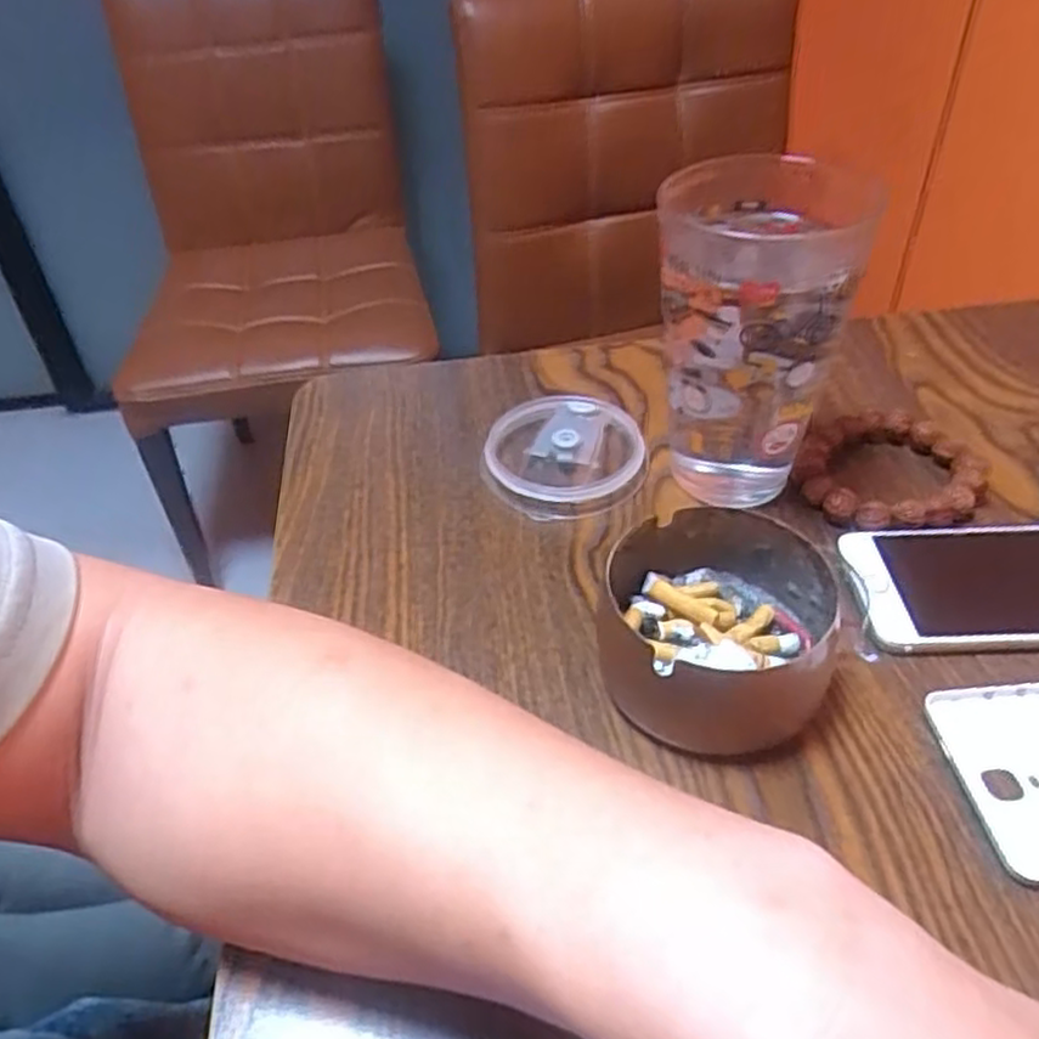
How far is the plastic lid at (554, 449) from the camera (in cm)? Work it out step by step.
Edges: (481, 454), (647, 454)
Real size ≈ 8.5 cm
Size in pixels = 647 − 481 = 166 px
Focal length ≈ 850 px
Depth = focal length × real size / size in pixels = 850 × 8.5 / 166 = 43.5 cm
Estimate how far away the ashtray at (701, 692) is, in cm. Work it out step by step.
Edges: (714, 507), (715, 757)
Real size ≈ 9.6 cm
Size in pixels = √((715 − 714)² + (757 − 507)²) = 250 px
Depth = focal length × real size / size in pixels = 850 × 9.6 / 250 = 32.6 cm
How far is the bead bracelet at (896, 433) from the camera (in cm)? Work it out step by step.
Edges: (791, 473), (987, 472)
Real size ≈ 9.4 cm
Size in pixels = √((987 − 791)² + (473 − 472)²) = 196 px
Depth = focal length × real size / size in pixels = 850 × 9.4 / 196 = 40.8 cm
